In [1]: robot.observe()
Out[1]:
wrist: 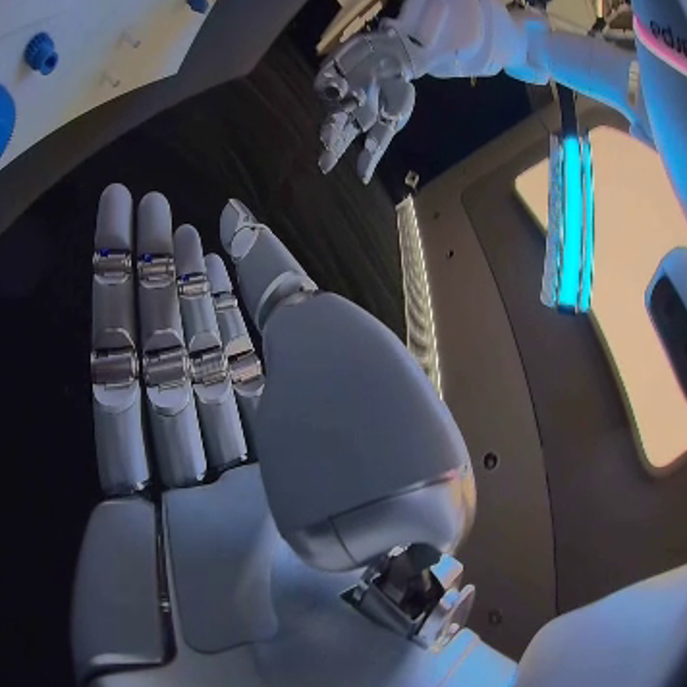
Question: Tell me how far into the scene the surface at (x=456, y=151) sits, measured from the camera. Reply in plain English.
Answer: 2.37 m, roughly.

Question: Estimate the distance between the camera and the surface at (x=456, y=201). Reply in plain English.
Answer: 2.17 m from the camera.

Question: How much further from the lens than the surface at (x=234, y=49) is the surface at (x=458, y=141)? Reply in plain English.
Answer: My estimate is 1.97 m.

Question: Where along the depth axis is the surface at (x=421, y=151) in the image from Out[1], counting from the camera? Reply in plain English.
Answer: Around 2.41 m.

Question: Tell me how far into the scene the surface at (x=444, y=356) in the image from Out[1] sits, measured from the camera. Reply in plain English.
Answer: Around 1.58 m.

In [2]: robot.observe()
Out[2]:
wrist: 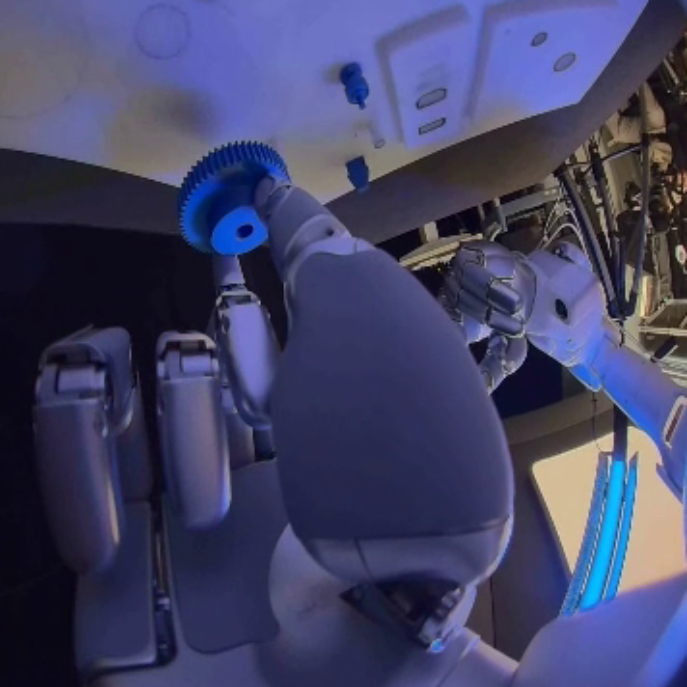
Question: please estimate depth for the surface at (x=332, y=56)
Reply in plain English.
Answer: 0.10 m from the camera.

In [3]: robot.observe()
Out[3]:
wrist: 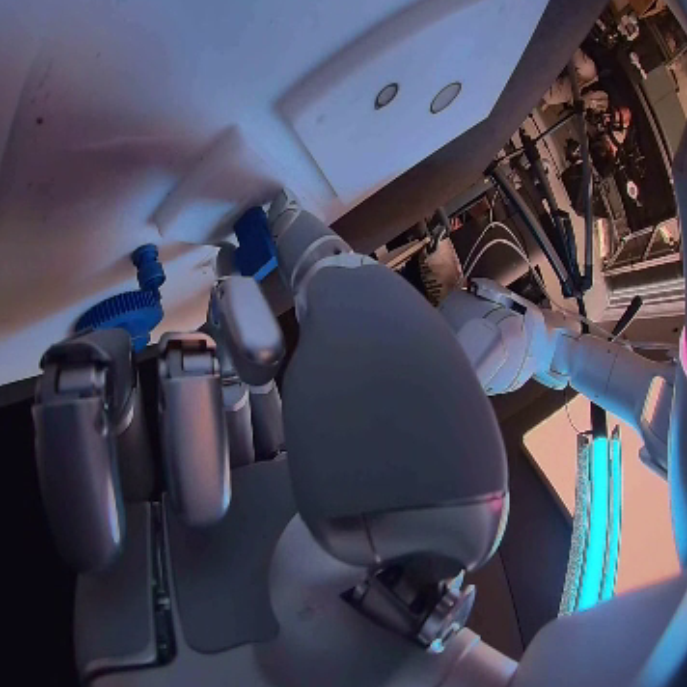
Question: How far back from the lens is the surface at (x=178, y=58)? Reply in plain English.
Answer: The surface at (x=178, y=58) sits about 0.04 m away.

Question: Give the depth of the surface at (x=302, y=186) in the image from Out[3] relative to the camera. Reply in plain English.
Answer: Roughly 0.13 m from the viewpoint.

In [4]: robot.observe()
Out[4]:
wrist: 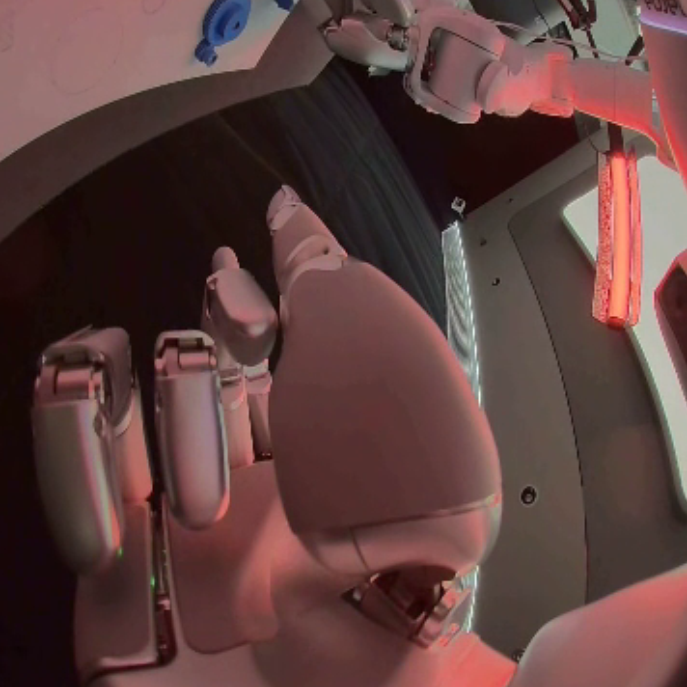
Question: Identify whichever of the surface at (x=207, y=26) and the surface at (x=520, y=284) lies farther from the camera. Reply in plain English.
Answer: The surface at (x=520, y=284), by depth.

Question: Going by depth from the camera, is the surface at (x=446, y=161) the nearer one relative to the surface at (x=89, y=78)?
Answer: no

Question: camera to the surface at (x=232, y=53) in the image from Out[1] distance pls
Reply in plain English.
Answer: About 0.35 m from the camera.

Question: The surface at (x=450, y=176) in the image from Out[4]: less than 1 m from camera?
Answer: no

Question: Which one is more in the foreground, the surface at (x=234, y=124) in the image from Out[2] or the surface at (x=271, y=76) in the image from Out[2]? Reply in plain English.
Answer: The surface at (x=271, y=76) in the image from Out[2] is closer.

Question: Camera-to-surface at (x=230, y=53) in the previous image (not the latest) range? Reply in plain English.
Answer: The depth is 0.05 m.

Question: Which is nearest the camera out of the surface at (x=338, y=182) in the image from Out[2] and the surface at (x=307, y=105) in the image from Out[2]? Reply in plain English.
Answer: Going with the surface at (x=307, y=105) in the image from Out[2].

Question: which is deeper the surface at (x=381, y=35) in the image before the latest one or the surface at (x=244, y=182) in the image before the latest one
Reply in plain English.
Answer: The surface at (x=244, y=182) in the image before the latest one is farther.

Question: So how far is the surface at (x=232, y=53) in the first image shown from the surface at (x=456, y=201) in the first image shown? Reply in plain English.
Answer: Just about 2.29 m.

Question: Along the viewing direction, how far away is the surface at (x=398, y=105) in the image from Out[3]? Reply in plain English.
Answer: The camera is 0.10 m from the surface at (x=398, y=105) in the image from Out[3].

